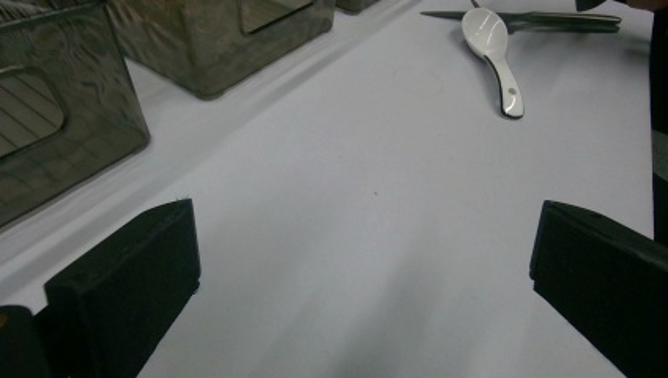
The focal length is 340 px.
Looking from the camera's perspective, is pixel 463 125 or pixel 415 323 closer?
pixel 415 323

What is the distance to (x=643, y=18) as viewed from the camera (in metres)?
0.401

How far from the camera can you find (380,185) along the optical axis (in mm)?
188

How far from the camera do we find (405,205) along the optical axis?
0.591ft

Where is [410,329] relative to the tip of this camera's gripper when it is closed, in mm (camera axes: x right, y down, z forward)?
(21, 51, 26)

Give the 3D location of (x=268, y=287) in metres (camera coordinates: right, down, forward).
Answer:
(-0.027, 0.042, 0.144)

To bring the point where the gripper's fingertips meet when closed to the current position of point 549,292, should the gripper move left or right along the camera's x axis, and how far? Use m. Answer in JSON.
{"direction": "right", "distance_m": 0.042}

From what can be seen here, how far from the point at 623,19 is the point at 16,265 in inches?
22.72

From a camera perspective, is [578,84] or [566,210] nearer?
[566,210]

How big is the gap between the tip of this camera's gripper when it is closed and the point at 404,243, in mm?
61

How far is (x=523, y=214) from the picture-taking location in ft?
0.605

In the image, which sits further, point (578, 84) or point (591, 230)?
point (578, 84)

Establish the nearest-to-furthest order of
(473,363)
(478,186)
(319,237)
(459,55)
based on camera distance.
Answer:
(473,363)
(319,237)
(478,186)
(459,55)

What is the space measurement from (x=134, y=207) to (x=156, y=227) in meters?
0.114

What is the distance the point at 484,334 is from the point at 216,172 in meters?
0.148

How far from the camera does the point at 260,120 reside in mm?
212

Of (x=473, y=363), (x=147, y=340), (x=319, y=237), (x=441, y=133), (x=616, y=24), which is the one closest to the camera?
(x=147, y=340)

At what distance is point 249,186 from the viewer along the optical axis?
0.584 ft

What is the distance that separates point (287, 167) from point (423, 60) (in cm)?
16.6

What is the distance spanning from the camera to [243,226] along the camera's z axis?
16.2cm

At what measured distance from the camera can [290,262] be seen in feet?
0.500

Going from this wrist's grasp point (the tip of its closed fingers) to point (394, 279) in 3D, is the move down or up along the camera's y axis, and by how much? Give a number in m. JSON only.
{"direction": "down", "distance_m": 0.034}

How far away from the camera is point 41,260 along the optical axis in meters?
0.141

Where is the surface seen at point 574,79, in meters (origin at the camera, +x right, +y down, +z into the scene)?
(0.207, -0.093, 0.289)

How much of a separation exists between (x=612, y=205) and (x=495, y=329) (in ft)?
0.392

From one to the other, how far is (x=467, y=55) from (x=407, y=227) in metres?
0.200

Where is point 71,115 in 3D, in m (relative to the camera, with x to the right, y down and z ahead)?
(-0.113, -0.031, 0.146)
